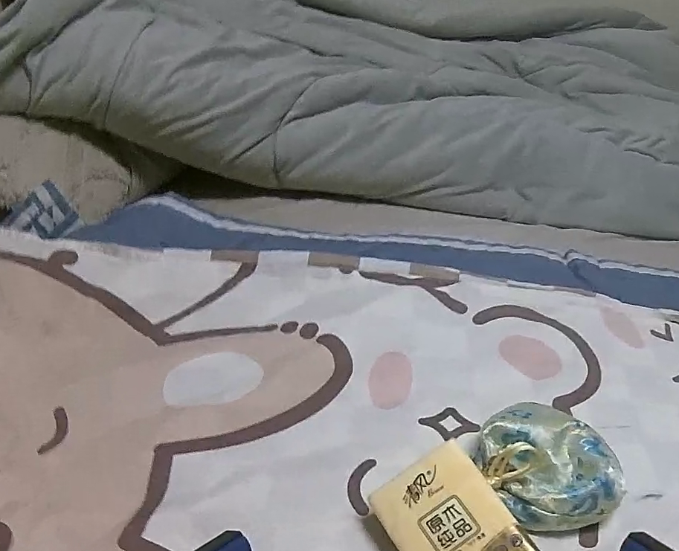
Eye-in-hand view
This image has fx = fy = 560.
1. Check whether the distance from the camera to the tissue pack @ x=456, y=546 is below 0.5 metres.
Yes
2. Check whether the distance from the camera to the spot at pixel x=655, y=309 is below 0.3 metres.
No
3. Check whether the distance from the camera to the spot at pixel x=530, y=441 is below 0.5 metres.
Yes
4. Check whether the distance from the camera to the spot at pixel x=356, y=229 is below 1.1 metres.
Yes
